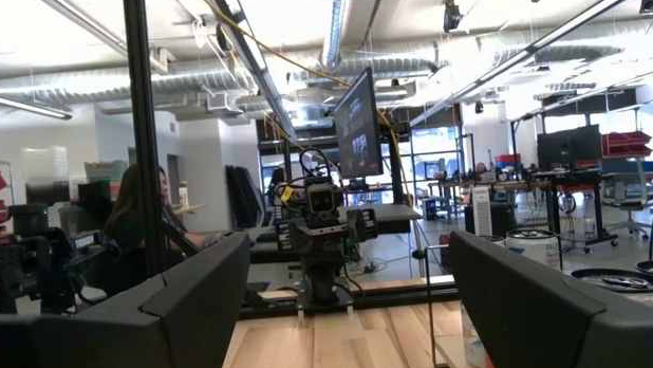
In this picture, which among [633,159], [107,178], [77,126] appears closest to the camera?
[107,178]

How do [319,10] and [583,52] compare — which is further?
[583,52]

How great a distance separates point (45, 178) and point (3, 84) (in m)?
2.76

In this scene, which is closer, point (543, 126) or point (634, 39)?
point (634, 39)

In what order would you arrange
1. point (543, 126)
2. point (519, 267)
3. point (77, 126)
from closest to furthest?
point (519, 267)
point (77, 126)
point (543, 126)

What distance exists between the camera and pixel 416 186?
5.03 meters

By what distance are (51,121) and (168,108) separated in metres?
1.37

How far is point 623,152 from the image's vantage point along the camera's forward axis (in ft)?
11.76

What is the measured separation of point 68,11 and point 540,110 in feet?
18.14

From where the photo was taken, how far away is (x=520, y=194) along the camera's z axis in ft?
14.33

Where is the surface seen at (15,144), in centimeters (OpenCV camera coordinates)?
(-378.9, -48.3, 406.5)

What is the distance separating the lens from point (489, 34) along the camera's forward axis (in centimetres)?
382.7

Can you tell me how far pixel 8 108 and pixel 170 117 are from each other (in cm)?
179.4

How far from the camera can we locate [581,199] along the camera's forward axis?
412.6 centimetres

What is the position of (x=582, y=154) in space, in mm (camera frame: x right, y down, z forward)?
(2704, -307, 3630)

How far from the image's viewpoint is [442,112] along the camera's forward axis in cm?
513.8

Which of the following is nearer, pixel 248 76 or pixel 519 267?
pixel 519 267

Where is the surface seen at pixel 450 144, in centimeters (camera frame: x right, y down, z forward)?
(183.4, -58.6, 509.7)

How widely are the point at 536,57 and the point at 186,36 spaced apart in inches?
147.63

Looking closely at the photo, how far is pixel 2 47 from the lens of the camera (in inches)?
128.85

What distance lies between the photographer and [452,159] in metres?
5.08

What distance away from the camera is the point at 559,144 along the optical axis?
3.79m

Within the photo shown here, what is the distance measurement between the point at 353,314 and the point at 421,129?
475.5 cm
